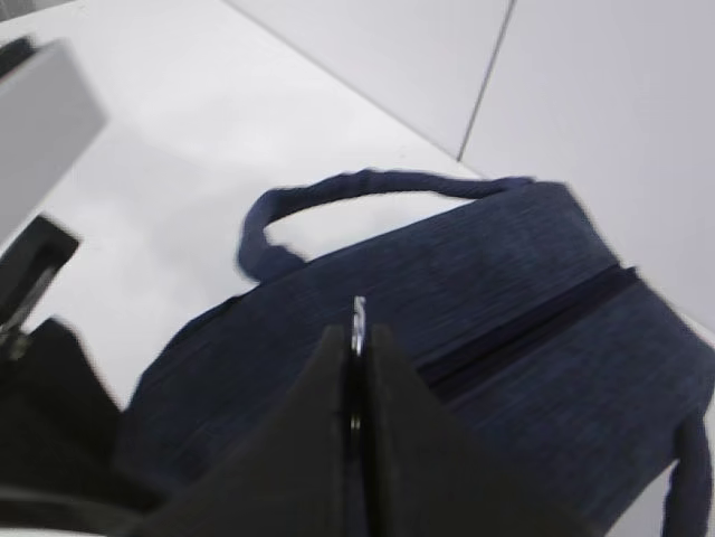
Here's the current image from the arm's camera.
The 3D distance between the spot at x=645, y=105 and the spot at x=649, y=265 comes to 14.0 cm.
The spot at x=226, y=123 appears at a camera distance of 58.8 cm.
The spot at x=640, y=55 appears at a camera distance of 37.6 cm.
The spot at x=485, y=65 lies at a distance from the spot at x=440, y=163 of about 11.7 cm.
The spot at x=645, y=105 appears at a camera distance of 39.2 cm.
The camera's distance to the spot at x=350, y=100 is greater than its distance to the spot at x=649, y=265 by 17.1 cm.
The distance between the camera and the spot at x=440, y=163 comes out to 56.4 cm.
